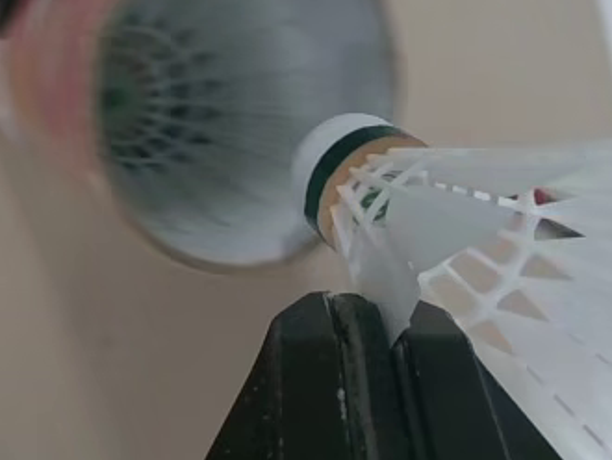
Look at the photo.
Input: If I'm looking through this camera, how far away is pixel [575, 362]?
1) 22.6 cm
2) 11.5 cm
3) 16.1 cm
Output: 2
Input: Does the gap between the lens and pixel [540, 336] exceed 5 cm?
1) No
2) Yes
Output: 2
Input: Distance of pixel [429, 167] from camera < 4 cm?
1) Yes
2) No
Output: 2
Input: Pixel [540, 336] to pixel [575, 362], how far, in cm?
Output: 0.7 cm
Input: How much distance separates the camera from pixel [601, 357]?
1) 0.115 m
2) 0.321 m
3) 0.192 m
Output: 1
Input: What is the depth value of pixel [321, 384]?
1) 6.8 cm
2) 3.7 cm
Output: 1
